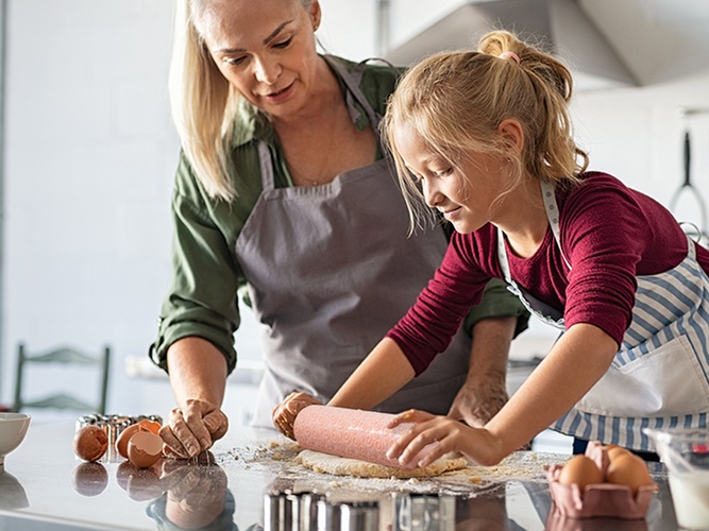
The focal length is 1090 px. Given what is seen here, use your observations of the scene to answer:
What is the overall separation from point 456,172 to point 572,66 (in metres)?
1.48

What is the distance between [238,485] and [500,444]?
0.29 metres

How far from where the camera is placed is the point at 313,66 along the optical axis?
164cm

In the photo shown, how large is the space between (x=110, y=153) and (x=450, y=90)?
257 centimetres

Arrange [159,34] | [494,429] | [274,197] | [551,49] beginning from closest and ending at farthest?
[494,429], [274,197], [551,49], [159,34]

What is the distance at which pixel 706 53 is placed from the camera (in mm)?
2798

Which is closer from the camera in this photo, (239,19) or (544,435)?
(239,19)

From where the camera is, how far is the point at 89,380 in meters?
3.75

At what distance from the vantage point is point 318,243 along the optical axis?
1674 millimetres

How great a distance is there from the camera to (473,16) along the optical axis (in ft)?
9.23

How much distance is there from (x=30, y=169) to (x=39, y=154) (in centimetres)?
7

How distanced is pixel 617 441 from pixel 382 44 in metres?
2.00

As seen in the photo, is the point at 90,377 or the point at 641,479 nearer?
the point at 641,479

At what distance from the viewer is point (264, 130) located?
67.6 inches

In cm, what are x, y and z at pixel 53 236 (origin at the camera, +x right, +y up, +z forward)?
(-104, 10, 383)

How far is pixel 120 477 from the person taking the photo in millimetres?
1269

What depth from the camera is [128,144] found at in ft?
12.0

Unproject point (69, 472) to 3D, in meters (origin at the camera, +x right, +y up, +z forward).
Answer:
(-0.34, -0.25, 1.31)

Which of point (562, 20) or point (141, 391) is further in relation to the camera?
point (141, 391)

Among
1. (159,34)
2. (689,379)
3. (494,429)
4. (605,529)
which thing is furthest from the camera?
(159,34)

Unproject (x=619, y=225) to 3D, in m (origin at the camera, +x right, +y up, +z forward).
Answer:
(0.31, 0.05, 1.27)

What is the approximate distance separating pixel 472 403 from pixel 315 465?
355mm

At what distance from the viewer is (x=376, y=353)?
59.4 inches
